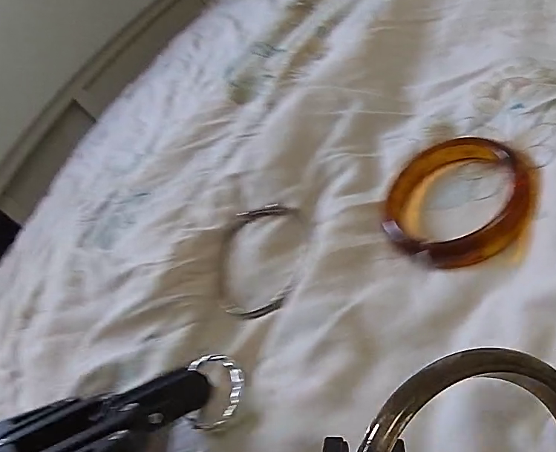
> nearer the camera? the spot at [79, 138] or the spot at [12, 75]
The closer one is the spot at [12, 75].
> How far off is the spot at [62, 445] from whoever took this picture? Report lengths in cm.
15.2 centimetres.
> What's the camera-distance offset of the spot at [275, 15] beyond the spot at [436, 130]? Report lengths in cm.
About 33.5 centimetres further away.
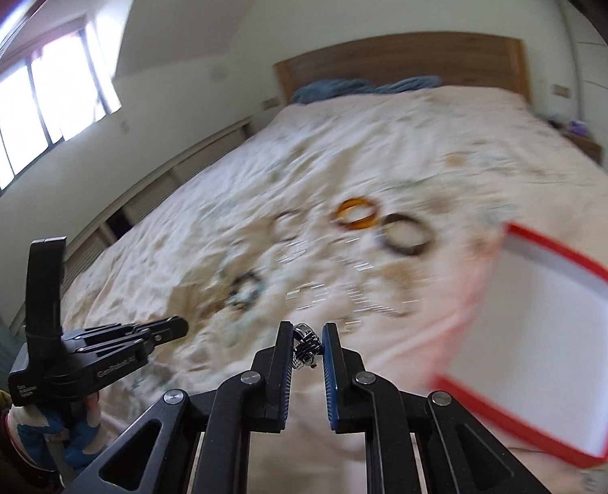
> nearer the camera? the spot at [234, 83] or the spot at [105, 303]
The closer one is the spot at [105, 303].
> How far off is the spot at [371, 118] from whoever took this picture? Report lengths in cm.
88.7 centimetres.
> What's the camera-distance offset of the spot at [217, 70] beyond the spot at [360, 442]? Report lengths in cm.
About 147.8 centimetres further away.
